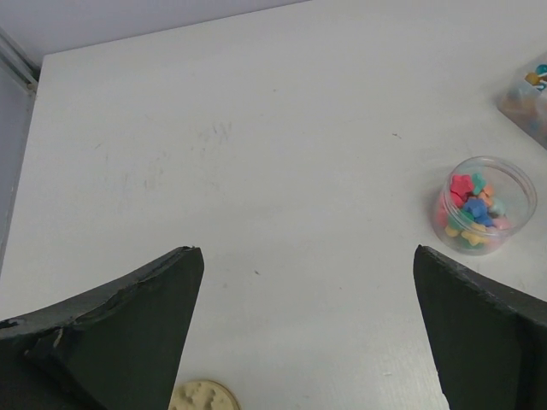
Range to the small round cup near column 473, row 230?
About 34.0 cm
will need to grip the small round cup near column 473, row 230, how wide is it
About 10.2 cm
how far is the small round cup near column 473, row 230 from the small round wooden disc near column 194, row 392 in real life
About 29.9 cm
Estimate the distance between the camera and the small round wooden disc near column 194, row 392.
About 34.2 cm
